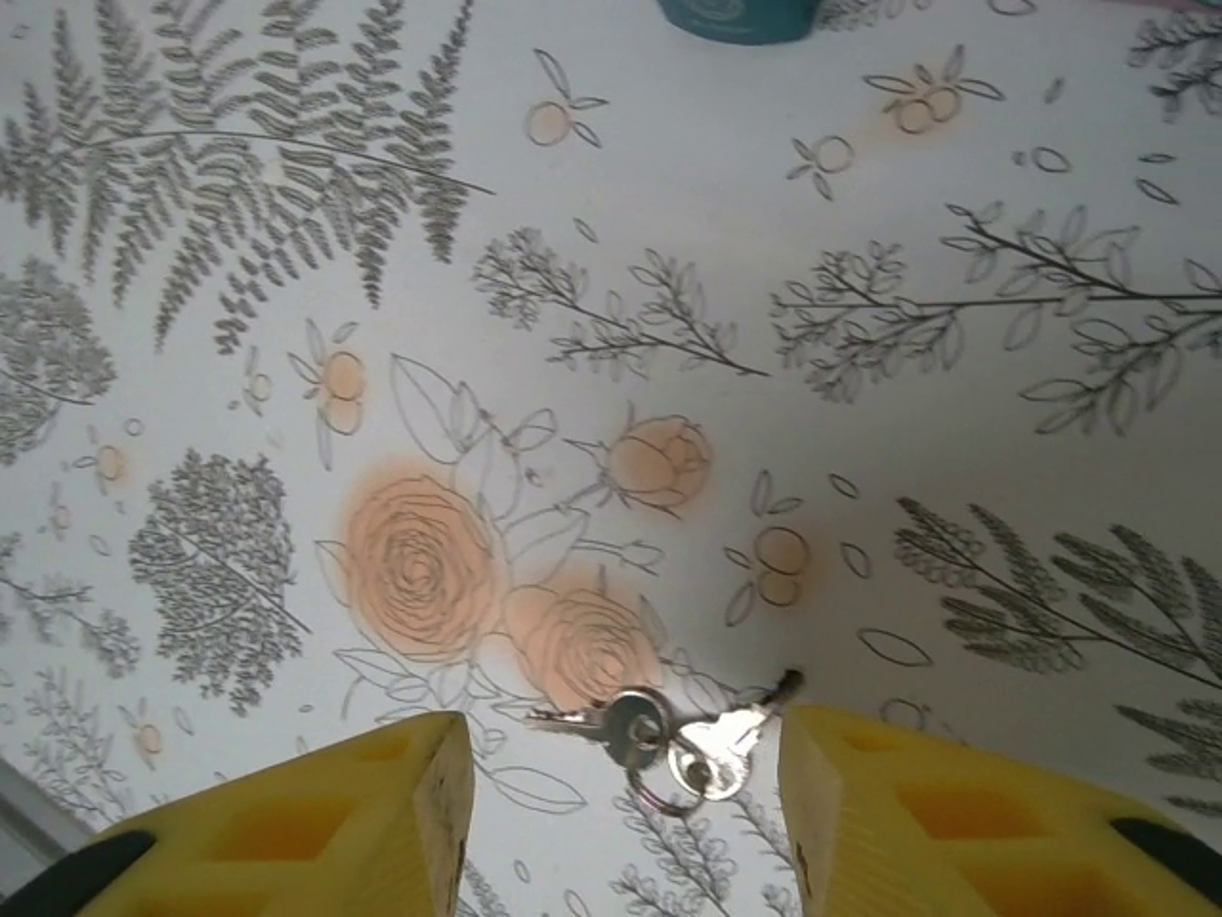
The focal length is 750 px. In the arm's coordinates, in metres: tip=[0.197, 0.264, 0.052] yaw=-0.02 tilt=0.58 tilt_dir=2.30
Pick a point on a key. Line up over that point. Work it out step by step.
Key: at (715, 774)
Going straight down, the gripper lands at: (717, 655)
Offset right in the picture ≈ -0.001 m
Offset up in the picture ≈ -0.022 m
Picture right, in the arm's axes = (cos(yaw), sin(yaw)) = (cos(-0.02), sin(-0.02)) = (1.000, -0.020)
Picture up, in the arm's axes = (-sin(yaw), cos(yaw)) = (0.020, 1.000)
Move = offset right × picture right + offset up × picture up = -0.001 × (1.000, -0.020) + (-0.022) × (0.020, 1.000) = (-0.001, -0.022) m
Goal = tip + move = (0.197, 0.264) + (-0.001, -0.022) = (0.196, 0.242) m
Length of the move = √((-0.001)² + (-0.022)²) = 0.022 m
Lined up before the move (within 0.02 m)? 0.022 ≥ 0.02, so no
